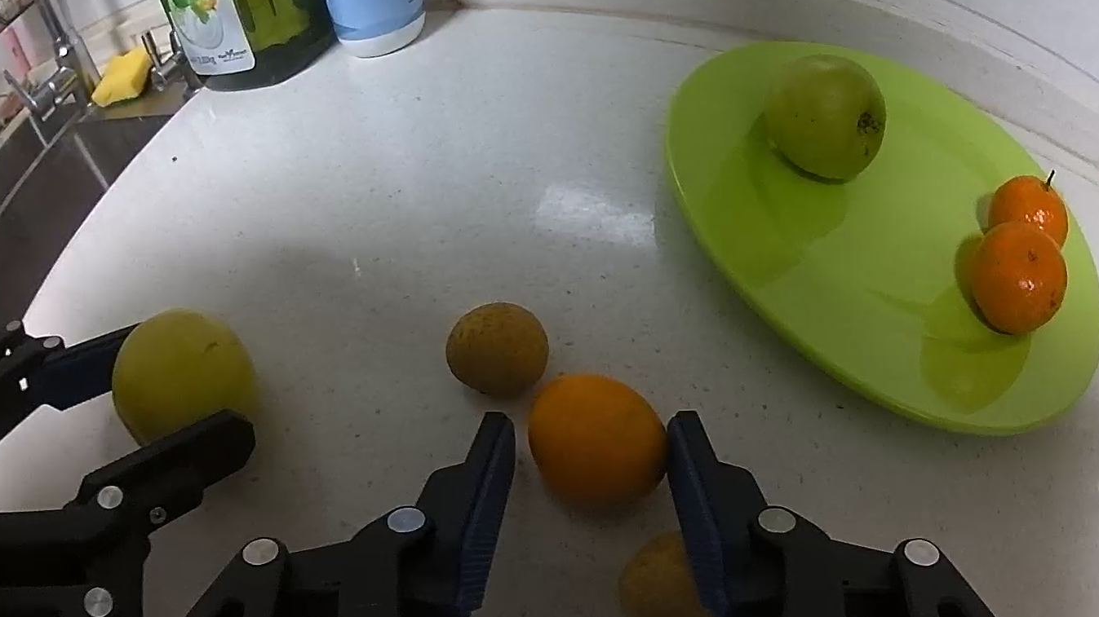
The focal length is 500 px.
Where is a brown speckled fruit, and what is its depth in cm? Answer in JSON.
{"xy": [498, 350], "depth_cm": 13.1}
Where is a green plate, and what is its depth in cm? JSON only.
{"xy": [869, 301], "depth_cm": 15.8}
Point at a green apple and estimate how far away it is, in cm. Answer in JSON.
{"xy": [826, 127], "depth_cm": 16.6}
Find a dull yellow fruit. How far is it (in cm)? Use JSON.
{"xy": [657, 594], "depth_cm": 9.6}
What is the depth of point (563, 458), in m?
0.112
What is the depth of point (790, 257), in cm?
15.9
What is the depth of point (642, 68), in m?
0.252
